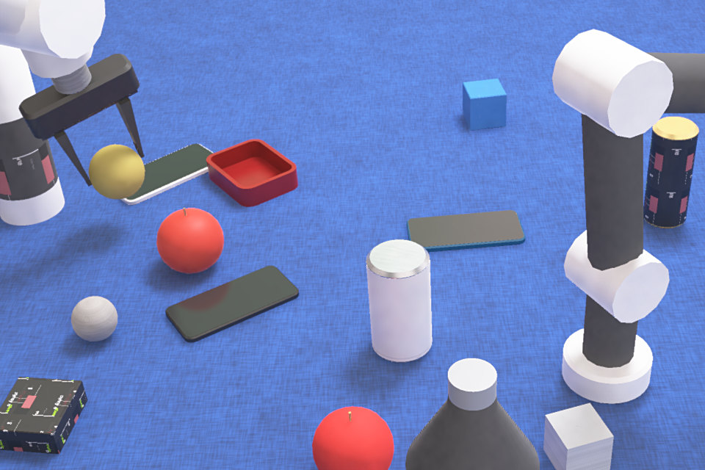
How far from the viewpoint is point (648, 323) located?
1125 millimetres

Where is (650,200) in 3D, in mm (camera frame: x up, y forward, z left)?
(43, 1258, -369)

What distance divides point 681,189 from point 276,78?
73.2 centimetres

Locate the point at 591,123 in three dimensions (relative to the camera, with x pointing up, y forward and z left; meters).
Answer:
(0.094, 0.863, -0.203)

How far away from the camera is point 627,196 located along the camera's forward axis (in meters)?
0.898

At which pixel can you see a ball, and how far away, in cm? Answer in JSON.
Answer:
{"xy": [116, 172], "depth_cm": 126.7}

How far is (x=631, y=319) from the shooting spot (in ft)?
3.186

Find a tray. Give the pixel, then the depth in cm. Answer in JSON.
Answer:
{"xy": [252, 172], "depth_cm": 144.4}

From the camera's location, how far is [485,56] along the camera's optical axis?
1.715 meters

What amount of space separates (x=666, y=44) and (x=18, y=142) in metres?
1.055

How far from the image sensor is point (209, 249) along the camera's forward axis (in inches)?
48.15

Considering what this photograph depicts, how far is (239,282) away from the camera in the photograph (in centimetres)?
122.4

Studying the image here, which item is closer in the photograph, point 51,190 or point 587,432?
point 587,432

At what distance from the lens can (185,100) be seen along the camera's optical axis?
165.1 cm

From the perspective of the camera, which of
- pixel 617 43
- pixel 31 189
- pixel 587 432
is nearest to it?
pixel 617 43

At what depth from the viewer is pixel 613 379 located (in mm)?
1008

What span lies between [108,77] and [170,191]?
269 mm

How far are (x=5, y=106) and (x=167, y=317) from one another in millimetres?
351

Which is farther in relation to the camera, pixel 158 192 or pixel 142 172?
pixel 158 192
